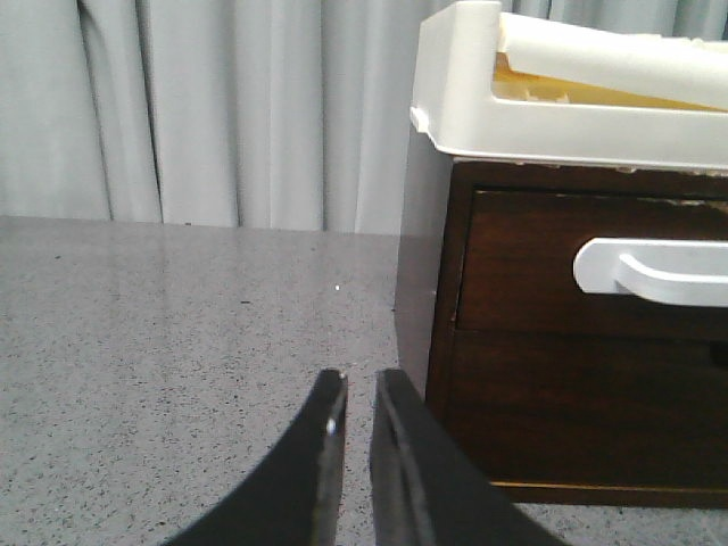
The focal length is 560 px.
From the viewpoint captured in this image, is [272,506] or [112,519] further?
[112,519]

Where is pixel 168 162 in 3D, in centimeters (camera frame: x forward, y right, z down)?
(78.6, -27.3, -12.3)

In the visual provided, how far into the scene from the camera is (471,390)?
317mm

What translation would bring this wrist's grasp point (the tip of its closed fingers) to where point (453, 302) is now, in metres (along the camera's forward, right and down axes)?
(0.180, 0.047, -0.006)

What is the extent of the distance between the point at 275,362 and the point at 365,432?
11.7cm

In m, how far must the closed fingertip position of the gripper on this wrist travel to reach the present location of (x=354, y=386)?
0.349

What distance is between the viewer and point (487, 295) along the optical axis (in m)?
0.296

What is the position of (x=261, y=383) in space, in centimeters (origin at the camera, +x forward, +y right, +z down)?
(45.4, -8.4, 10.8)

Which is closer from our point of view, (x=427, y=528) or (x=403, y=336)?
(x=427, y=528)

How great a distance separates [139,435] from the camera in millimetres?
389

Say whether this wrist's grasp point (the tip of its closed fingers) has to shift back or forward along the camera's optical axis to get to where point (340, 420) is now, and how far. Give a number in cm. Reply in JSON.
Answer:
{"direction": "back", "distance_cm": 2.4}

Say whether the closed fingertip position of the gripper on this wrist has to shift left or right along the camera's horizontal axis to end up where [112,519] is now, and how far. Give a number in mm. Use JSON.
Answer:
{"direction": "left", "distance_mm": 143}

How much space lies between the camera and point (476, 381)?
31.5cm

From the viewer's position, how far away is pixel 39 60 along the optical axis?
0.728 metres

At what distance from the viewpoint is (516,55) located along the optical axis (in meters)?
0.265

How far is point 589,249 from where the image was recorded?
0.934 feet

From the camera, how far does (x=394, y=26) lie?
28.76 inches

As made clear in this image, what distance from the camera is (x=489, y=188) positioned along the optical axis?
0.911ft

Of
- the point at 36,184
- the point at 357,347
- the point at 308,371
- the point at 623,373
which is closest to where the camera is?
the point at 623,373

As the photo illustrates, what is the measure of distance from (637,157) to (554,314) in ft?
0.294

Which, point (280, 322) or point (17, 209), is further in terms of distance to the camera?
point (17, 209)

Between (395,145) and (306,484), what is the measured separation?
0.734 metres

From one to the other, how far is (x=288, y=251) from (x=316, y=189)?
0.117 meters

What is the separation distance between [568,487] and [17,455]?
347 mm

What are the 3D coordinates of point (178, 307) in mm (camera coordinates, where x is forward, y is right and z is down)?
(573, -190, 59)

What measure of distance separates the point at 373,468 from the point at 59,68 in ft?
2.592

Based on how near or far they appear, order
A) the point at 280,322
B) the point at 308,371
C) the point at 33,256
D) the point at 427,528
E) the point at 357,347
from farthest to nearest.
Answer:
1. the point at 33,256
2. the point at 280,322
3. the point at 357,347
4. the point at 308,371
5. the point at 427,528
